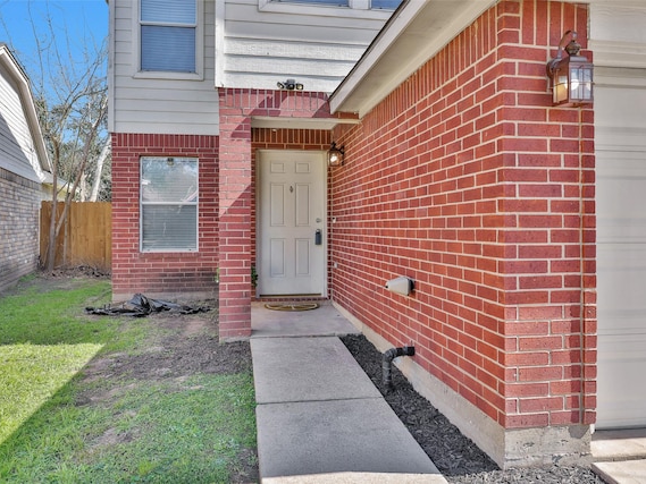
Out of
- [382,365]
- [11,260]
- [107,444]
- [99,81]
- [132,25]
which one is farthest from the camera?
[99,81]

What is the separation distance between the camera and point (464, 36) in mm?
2666

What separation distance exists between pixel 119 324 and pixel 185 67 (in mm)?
4135

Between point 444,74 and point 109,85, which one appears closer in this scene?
point 444,74

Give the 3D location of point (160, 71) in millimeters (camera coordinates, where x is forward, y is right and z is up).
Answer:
(7118, -2573, 2701)

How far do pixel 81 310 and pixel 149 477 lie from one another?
5255 mm

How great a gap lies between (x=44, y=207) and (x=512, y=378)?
476 inches

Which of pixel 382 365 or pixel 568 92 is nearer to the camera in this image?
pixel 568 92

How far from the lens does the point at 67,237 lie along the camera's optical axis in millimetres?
11088

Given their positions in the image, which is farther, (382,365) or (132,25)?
(132,25)

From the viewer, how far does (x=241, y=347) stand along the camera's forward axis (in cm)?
460

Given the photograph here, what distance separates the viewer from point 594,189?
2296 mm

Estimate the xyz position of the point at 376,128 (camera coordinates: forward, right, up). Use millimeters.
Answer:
(4442, 530, 1127)

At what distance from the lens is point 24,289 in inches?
342

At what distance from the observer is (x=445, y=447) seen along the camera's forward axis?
256 centimetres

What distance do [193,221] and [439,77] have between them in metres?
5.34

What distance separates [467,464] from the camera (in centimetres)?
236

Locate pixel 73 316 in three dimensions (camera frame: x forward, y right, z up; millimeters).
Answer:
(6296, -3498, -1049)

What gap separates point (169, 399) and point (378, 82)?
10.2 ft

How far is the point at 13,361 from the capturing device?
4289 mm

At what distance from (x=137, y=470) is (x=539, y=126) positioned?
274 cm

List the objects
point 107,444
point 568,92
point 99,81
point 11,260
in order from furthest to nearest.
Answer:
point 99,81 → point 11,260 → point 107,444 → point 568,92

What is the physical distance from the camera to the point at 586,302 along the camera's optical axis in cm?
228
